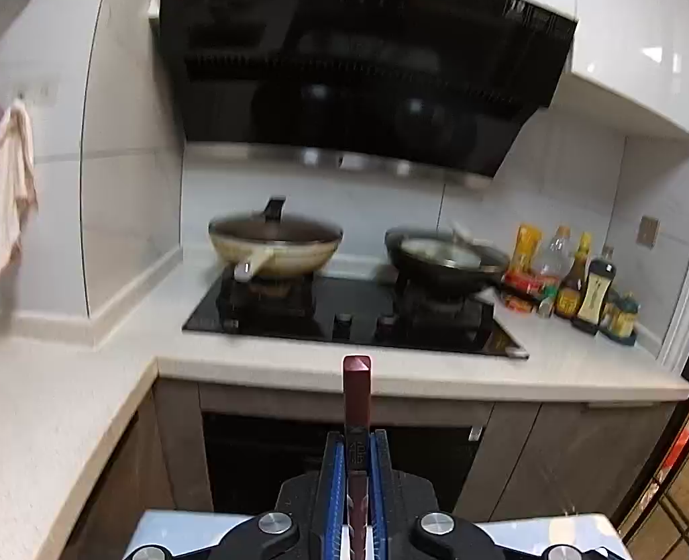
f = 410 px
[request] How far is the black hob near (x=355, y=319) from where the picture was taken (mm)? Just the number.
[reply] 944
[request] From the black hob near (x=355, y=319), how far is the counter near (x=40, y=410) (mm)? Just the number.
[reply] 682
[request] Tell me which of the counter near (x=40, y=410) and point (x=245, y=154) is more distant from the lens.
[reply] point (x=245, y=154)
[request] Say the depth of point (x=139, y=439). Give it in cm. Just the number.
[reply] 63.7
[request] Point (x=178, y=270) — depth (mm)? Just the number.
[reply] 1129
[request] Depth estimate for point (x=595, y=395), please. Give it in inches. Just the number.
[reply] 30.6
